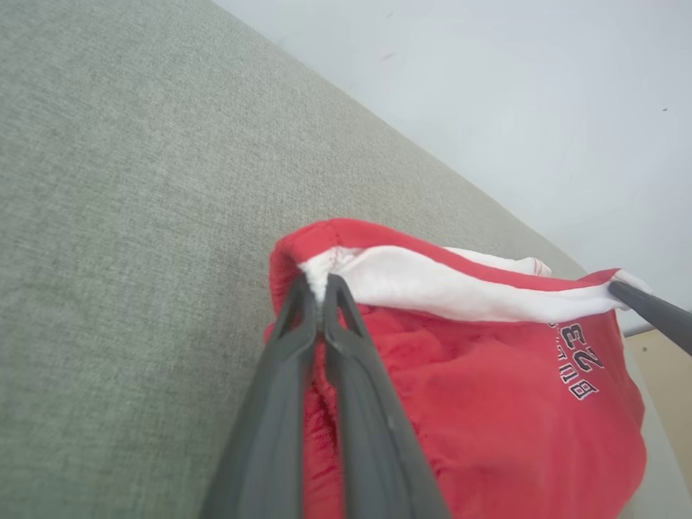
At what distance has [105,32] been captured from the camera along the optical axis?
14.8cm

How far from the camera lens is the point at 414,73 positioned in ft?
1.576

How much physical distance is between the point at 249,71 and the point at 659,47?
0.562 m

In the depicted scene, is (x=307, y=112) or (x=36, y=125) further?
(x=307, y=112)

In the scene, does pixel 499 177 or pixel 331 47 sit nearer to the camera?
pixel 331 47

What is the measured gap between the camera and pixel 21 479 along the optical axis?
0.227 feet

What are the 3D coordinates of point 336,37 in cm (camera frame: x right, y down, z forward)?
(-1.2, -27.2, 43.2)

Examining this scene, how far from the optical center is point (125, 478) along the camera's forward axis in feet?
0.274

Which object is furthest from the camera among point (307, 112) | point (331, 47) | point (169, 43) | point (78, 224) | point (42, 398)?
point (331, 47)

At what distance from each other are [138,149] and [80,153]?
22 mm

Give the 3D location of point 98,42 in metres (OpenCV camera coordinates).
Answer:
(-0.109, -0.097, 0.142)

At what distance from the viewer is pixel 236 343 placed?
4.80 inches

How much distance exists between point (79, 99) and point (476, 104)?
518 millimetres

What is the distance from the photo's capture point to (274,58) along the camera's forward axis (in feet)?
0.833

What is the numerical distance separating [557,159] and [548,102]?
0.364 feet

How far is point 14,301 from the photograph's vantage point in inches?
3.24

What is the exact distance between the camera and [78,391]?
3.31 inches

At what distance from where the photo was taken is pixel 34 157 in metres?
0.102

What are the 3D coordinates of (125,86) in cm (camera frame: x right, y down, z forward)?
(-9.5, -7.5, 14.1)

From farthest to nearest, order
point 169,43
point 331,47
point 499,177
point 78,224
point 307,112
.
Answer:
point 499,177, point 331,47, point 307,112, point 169,43, point 78,224

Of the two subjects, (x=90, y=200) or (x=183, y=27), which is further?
(x=183, y=27)

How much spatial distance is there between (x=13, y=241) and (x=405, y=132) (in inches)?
20.85
